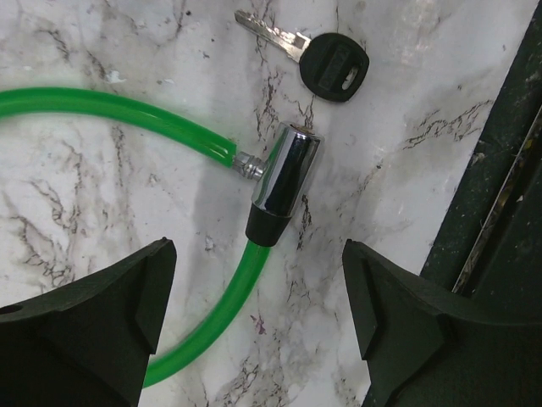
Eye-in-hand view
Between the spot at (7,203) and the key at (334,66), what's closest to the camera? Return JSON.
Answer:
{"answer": "key at (334,66)"}
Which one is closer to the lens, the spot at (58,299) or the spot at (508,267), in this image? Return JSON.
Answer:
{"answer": "spot at (58,299)"}
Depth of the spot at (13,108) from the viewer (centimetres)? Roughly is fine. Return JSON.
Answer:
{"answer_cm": 16}
